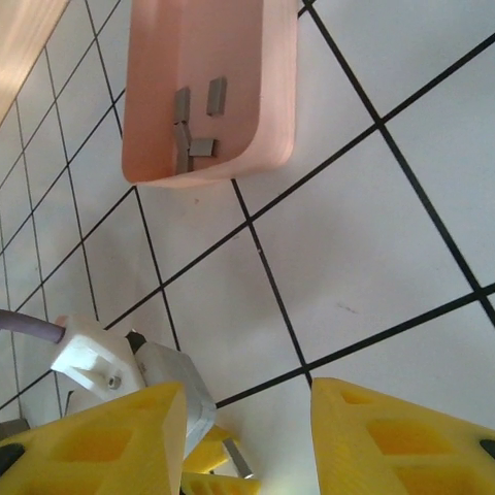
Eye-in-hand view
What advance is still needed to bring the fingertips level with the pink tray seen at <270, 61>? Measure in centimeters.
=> Close to 17.6 cm.
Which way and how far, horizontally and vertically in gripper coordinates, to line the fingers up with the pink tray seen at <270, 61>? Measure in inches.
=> The gripper should go 0.6 in right and 2.6 in up.
